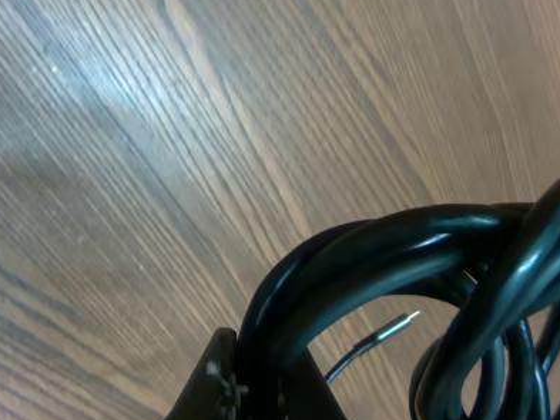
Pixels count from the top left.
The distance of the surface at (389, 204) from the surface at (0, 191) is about 28.8 cm.
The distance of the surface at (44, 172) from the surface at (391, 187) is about 26.5 cm.
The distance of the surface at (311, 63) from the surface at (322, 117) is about 4.0 cm.
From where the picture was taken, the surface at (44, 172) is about 25.6 cm away.
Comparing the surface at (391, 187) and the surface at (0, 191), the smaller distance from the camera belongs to the surface at (0, 191).
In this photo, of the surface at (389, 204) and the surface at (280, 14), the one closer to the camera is the surface at (280, 14).
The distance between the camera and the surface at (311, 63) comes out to 32.9 cm.
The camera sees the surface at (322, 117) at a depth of 34.3 cm.
